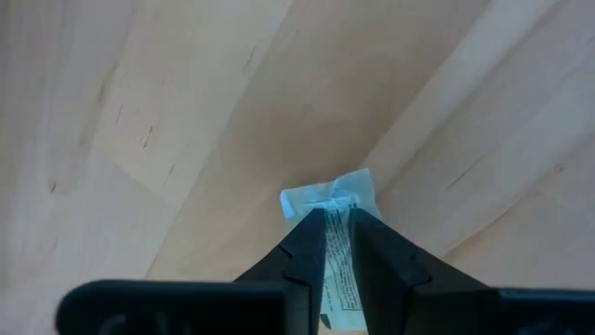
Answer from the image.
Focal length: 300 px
| the sachet at (327, 199) camera range (centimetres) | 10.1 |
| far object the spot at pixel (430, 132) vs the spot at pixel (51, 106) | spot at pixel (51, 106) |
| depth at the spot at pixel (140, 60) (centimetres) | 10.1 |
| depth reading for the spot at pixel (423, 161) (centimetres) | 9.2 |
| larger camera distance the spot at pixel (35, 213) or the spot at pixel (349, 182) | spot at pixel (35, 213) |
| the spot at pixel (99, 74) depth from viewpoint (centimetres) | 10.6 |
| straight-line distance the spot at pixel (423, 161) to the sachet at (327, 199) (centimetres) | 3.3 |
